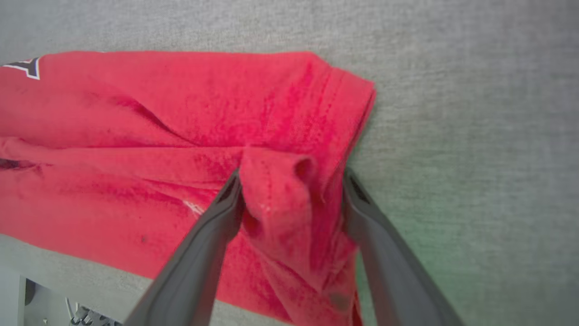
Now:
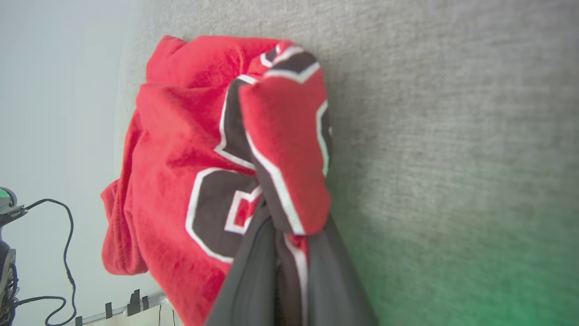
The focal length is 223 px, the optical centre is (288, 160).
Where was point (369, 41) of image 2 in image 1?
[178, 40]
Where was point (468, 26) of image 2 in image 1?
[222, 34]
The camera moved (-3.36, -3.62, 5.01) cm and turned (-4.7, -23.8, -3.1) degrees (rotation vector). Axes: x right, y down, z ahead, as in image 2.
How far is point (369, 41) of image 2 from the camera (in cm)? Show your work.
In image 1: (178, 40)
Lens distortion: small
Without the rotation = (178, 40) rotated by (4.7, 23.8, 3.1) degrees = (282, 26)
Disparity in x = 282 - 369 = -87 px
Pixels from centre = 282 - 288 = -6 px
Depth = (focal length * move right - pixels from centre * move ahead) / disparity = (223 * (-3.36) - (-6) * 5.01) / (-87) = (-749.28 - (-30.06)) / (-87) = -719.22 / (-87) = 8.3 cm
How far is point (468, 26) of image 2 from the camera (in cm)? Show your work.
In image 1: (222, 34)
Lens distortion: too large to triangulate
Depth by eye ≈ 6.0 cm
